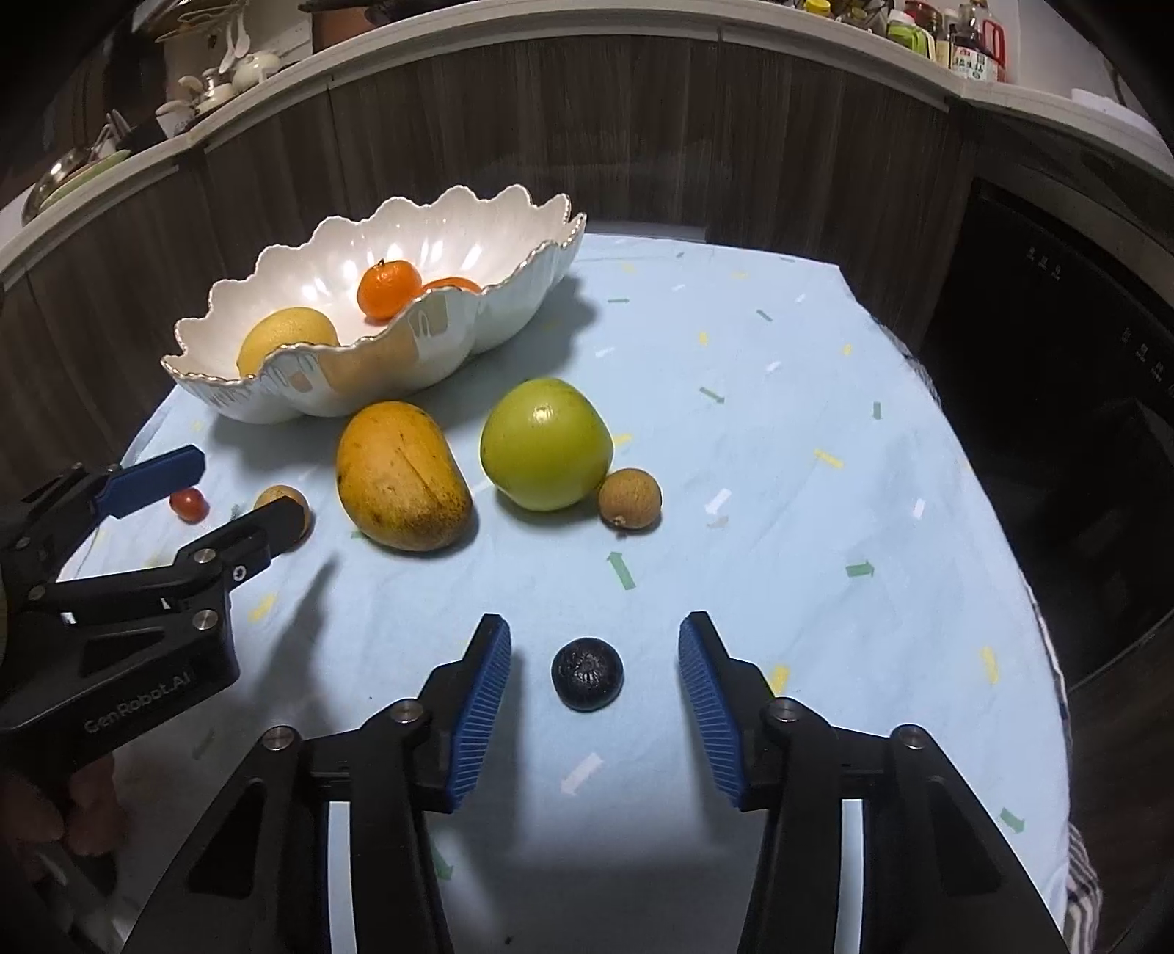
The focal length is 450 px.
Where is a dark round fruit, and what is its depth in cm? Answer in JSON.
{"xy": [585, 671], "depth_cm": 12.3}
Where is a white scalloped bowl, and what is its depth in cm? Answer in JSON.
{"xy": [515, 246], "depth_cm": 29.4}
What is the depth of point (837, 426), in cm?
20.0
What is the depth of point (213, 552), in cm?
9.3
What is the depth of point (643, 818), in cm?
10.2
